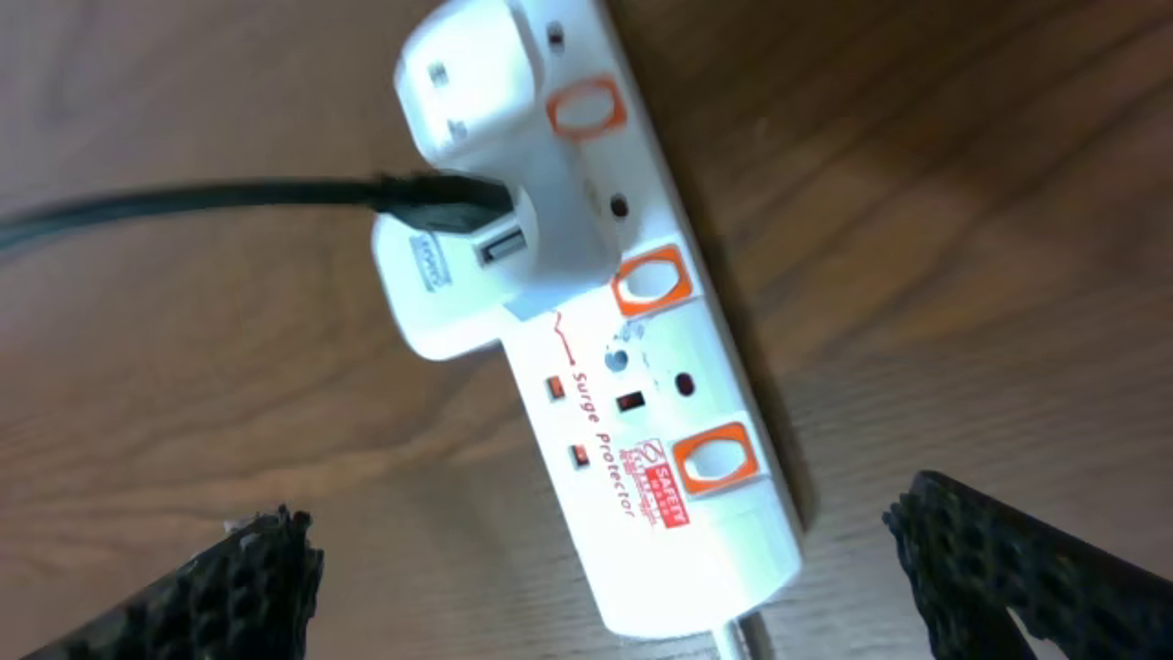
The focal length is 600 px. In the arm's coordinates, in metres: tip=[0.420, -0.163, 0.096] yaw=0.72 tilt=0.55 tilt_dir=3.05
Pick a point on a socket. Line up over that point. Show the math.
Socket: pixel (642, 385)
Spot straight below the gripper: (693, 438)
Offset right in the image ≈ -0.014 m
Offset up in the image ≈ 0.015 m
Image right, in the arm's axes = (cos(yaw), sin(yaw)) = (cos(0.72), sin(0.72)) = (0.752, 0.659)
Image up, in the arm's axes = (-sin(yaw), cos(yaw)) = (-0.659, 0.752)
Move = offset right × image right + offset up × image up = -0.014 × (0.752, 0.659) + 0.015 × (-0.659, 0.752) = (-0.020, 0.002) m
Target = tip + move = (0.420, -0.163) + (-0.020, 0.002) = (0.400, -0.161) m
Length of the move = √((-0.020)² + 0.002²) = 0.02010 m
Lined up before moving (within 0.02 m)? 0.02010 ≥ 0.02, so no
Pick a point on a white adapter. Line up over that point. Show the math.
White adapter: pixel (559, 253)
Spot straight below the gripper: (693, 438)
Offset right in the image ≈ -0.026 m
Offset up in the image ≈ 0.051 m
Image right, in the arm's axes = (cos(yaw), sin(yaw)) = (cos(0.72), sin(0.72)) = (0.752, 0.659)
Image up, in the arm's axes = (-sin(yaw), cos(yaw)) = (-0.659, 0.752)
Move = offset right × image right + offset up × image up = -0.026 × (0.752, 0.659) + 0.051 × (-0.659, 0.752) = (-0.053, 0.021) m
Target = tip + move = (0.420, -0.163) + (-0.053, 0.021) = (0.367, -0.142) m
Length of the move = √((-0.053)² + 0.021²) = 0.057 m
Lined up before moving (within 0.02 m)? 0.057 ≥ 0.02, so no
